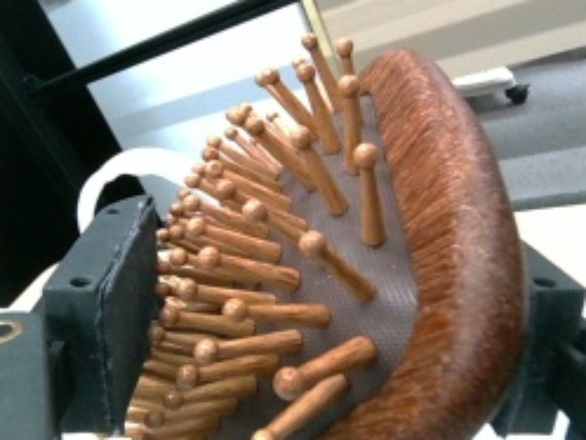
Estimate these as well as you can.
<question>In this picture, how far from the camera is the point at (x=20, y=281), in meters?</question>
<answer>1.406 meters</answer>
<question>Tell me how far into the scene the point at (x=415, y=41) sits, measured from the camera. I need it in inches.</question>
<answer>48.2 inches</answer>
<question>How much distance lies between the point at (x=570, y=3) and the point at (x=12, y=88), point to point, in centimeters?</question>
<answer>131.0 centimeters</answer>
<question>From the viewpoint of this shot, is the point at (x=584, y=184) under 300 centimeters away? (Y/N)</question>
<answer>Y</answer>
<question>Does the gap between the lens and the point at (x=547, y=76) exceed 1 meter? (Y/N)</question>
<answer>Y</answer>
